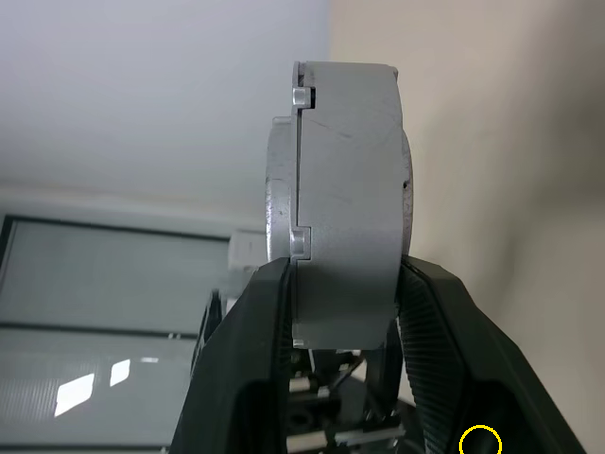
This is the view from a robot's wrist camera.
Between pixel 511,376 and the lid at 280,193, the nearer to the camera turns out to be pixel 511,376.
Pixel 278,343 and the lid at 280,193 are 1.7 in apart.
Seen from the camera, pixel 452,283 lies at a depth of 3.0 in.
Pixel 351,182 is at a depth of 3.5 in.
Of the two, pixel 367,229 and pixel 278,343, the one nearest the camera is pixel 278,343.
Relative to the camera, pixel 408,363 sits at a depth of 3.4 in.
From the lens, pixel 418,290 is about 3.1 in away.
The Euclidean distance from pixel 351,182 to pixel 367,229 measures 0.5 in.
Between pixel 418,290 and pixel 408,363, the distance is 0.7 in.
